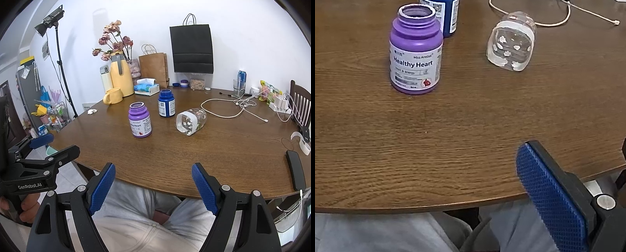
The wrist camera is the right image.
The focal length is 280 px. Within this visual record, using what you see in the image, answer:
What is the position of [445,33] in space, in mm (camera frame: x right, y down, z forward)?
(-39, -149, 437)

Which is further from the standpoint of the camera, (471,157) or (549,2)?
(549,2)

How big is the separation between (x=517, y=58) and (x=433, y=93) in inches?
5.31

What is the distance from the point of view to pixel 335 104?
12.09 inches

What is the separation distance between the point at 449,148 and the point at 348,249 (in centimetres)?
20.2

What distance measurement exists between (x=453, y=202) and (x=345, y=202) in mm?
97

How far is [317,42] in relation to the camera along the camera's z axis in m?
0.39

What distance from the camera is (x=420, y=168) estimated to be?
0.27m

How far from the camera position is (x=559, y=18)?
0.58 meters

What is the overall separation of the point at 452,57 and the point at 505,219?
0.30 meters

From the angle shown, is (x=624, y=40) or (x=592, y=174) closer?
(x=592, y=174)

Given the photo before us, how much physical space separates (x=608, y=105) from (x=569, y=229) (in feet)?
1.16

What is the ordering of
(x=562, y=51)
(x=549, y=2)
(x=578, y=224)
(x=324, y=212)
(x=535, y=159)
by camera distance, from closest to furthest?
(x=578, y=224) → (x=535, y=159) → (x=324, y=212) → (x=562, y=51) → (x=549, y=2)

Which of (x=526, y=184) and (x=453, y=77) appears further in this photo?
(x=453, y=77)

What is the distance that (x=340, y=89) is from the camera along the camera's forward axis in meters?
0.33

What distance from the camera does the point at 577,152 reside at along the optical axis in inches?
12.43

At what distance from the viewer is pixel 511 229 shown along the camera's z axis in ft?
1.52

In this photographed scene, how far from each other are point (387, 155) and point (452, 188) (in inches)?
2.90

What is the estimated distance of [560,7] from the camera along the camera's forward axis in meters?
0.63

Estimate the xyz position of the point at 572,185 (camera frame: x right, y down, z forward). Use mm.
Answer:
(36, 22, 92)

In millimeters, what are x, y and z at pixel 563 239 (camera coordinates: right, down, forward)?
(32, 38, 85)

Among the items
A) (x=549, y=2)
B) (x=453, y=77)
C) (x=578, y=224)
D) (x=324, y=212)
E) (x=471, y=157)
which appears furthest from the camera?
(x=549, y=2)

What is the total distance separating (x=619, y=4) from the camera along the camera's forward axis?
756 mm
